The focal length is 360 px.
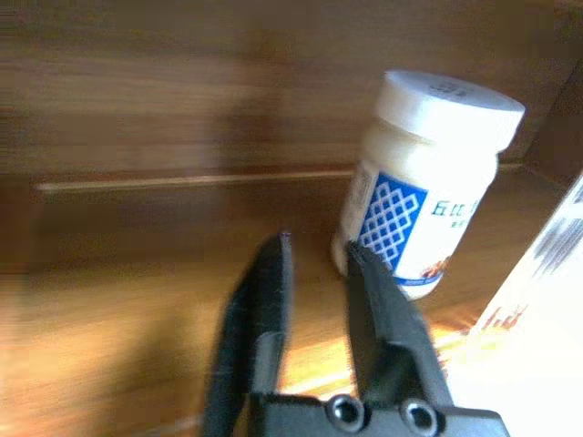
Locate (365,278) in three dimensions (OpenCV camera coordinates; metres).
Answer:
(0.019, 0.014, 0.089)

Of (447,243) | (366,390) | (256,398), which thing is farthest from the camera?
(447,243)

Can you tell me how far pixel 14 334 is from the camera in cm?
13.4

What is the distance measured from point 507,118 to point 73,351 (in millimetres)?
185

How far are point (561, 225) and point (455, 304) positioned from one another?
0.059 m

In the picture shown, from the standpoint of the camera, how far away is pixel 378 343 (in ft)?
0.245

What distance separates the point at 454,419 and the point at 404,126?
10.7 cm

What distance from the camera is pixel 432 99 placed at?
0.129m

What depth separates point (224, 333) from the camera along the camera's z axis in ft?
0.252

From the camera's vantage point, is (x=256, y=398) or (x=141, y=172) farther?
(x=141, y=172)

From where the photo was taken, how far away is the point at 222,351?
73 millimetres

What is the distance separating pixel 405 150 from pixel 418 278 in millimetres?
59

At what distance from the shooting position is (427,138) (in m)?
0.135

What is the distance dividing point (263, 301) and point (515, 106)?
0.411 feet

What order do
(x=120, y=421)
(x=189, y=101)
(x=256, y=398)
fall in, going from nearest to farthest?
(x=256, y=398), (x=120, y=421), (x=189, y=101)

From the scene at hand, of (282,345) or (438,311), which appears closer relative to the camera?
(282,345)

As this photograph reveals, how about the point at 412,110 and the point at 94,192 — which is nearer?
the point at 412,110

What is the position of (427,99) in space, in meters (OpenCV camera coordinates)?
(0.050, -0.044, 0.130)

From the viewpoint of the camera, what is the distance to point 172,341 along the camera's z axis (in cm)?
13.9

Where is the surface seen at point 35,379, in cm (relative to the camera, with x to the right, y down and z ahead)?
(-8.9, 5.6, 12.5)

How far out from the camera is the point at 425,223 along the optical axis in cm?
14.7

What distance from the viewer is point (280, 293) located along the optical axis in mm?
82

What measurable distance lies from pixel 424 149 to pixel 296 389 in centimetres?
10.1
